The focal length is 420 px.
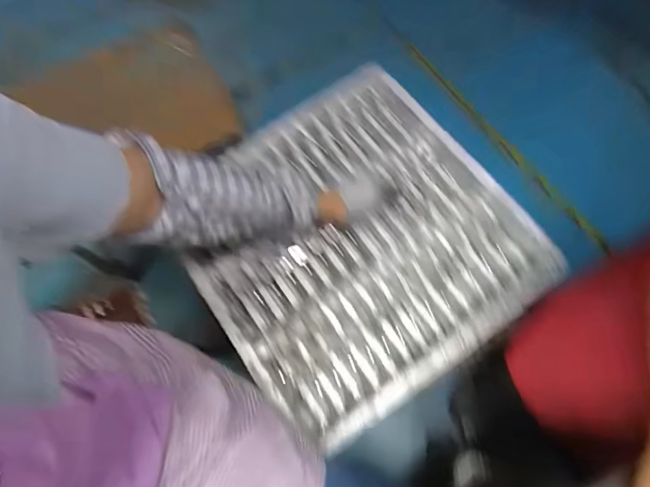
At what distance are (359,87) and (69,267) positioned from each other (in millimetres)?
866

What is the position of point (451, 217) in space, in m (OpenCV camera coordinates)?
(0.240, -0.050, 0.788)

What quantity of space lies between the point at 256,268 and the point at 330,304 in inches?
5.88

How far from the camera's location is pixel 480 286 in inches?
28.51

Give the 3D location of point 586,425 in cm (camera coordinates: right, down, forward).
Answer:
(36.3, 25.3, 56.6)

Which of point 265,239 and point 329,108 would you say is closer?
point 265,239

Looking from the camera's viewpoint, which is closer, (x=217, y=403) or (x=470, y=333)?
(x=217, y=403)

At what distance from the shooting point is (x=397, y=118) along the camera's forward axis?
857 mm

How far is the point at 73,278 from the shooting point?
1153 millimetres

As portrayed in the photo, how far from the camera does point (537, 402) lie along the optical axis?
64.3 centimetres

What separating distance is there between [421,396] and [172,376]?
83.9 cm

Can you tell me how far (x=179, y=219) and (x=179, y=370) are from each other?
0.210 meters

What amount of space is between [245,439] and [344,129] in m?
0.593

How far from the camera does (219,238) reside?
0.523 metres

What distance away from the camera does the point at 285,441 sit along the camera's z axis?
0.550m

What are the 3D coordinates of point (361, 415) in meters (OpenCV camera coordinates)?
(0.057, 0.267, 0.657)

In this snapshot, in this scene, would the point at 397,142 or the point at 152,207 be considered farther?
the point at 397,142

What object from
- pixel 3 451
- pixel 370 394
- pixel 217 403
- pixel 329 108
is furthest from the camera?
pixel 329 108

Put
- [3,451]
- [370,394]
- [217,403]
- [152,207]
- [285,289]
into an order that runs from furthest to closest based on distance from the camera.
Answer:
1. [285,289]
2. [370,394]
3. [217,403]
4. [152,207]
5. [3,451]

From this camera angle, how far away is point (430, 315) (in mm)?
720

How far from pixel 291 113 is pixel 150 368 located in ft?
1.842

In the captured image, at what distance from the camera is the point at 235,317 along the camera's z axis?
2.420 feet

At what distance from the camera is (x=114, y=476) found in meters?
0.443
